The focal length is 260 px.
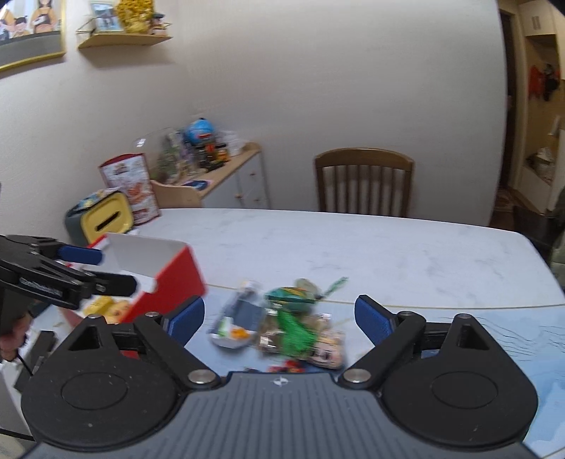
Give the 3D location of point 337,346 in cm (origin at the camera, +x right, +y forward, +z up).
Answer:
(7.6, 32.4, -14.6)

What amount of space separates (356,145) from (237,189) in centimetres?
59.5

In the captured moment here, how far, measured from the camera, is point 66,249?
0.210 m

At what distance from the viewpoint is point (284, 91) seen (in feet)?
3.653

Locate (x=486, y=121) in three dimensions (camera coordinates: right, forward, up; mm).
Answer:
(983, 878, 546)

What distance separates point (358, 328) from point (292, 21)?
1.242m

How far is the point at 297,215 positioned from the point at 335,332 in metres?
0.393

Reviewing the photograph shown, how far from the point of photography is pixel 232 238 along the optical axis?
0.644 metres

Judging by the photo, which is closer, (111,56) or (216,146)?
(111,56)

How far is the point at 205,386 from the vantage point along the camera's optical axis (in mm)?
53

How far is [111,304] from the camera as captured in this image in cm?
44.1

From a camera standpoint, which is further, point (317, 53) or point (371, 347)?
point (317, 53)

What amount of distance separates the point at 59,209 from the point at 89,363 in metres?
0.866

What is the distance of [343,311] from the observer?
408mm

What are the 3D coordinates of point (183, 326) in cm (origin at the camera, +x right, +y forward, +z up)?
(-3.9, 9.6, -3.6)

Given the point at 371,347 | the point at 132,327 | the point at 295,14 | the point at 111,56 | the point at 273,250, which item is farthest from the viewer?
the point at 295,14

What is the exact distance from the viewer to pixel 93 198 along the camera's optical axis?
1.982ft

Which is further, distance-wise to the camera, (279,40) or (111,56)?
(279,40)

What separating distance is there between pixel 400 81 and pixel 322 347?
1.141 meters

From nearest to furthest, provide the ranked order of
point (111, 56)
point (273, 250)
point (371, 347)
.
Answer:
point (371, 347) → point (273, 250) → point (111, 56)

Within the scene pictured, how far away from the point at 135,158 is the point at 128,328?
0.764 m

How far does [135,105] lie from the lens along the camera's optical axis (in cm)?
87.0

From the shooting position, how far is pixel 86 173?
0.706m
